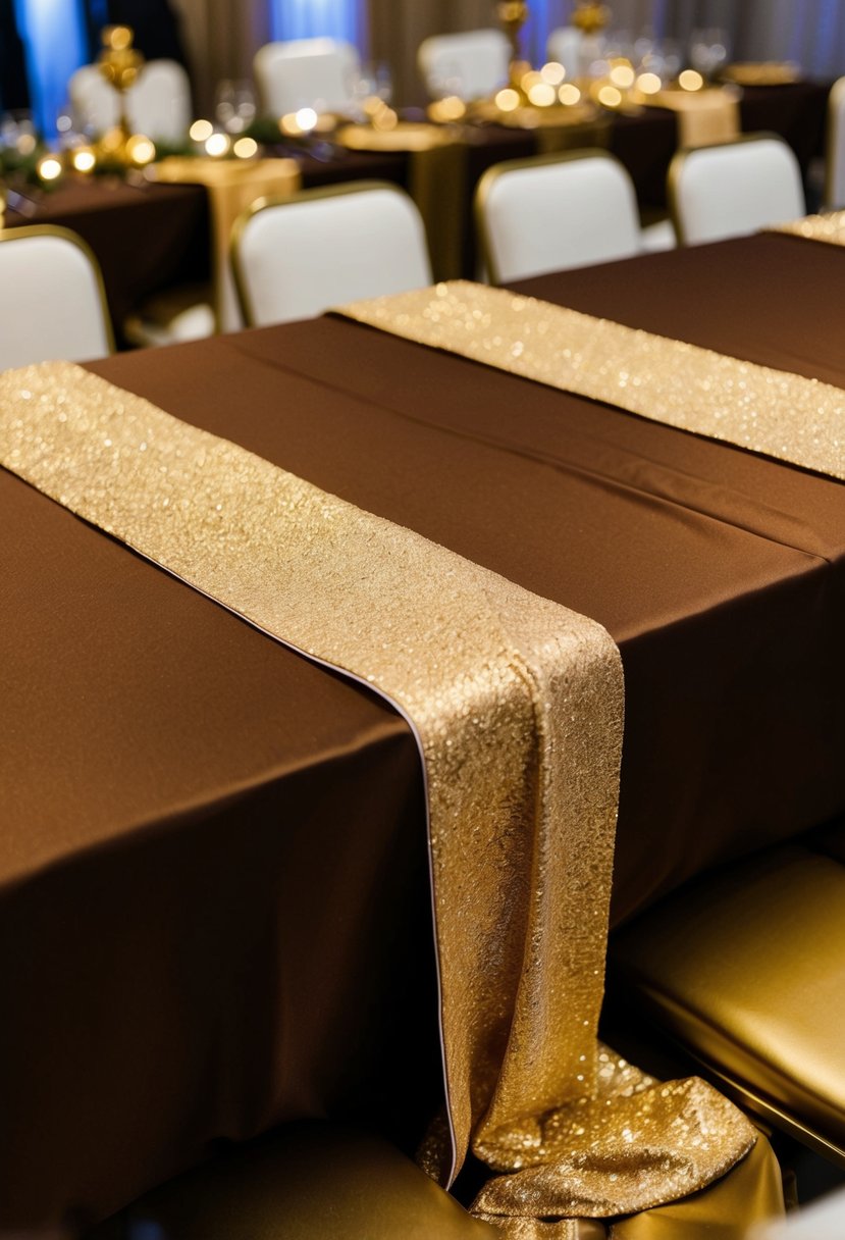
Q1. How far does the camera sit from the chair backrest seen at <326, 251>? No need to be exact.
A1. 4.3m

